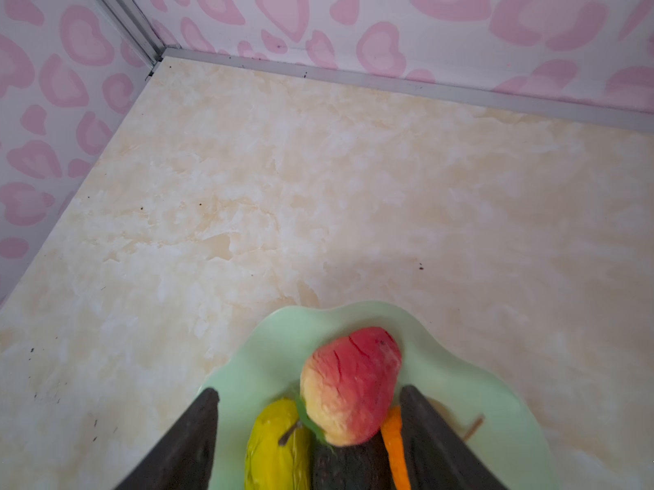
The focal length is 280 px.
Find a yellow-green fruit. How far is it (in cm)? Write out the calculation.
Position in the image: (275, 465)
Opposite edges: (247, 443), (310, 444)
Size in pixels = √((310 - 247)² + (444 - 443)²) = 63 px
True size ≈ 4.3 cm
Distance from the camera = focal length · true size / size in pixels = 280 · 4.3 / 63 = 19.1 cm
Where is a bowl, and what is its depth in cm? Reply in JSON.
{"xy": [258, 376], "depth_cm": 20.1}
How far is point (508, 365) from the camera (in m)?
0.197
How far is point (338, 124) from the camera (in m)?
0.304
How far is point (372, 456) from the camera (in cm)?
16.7
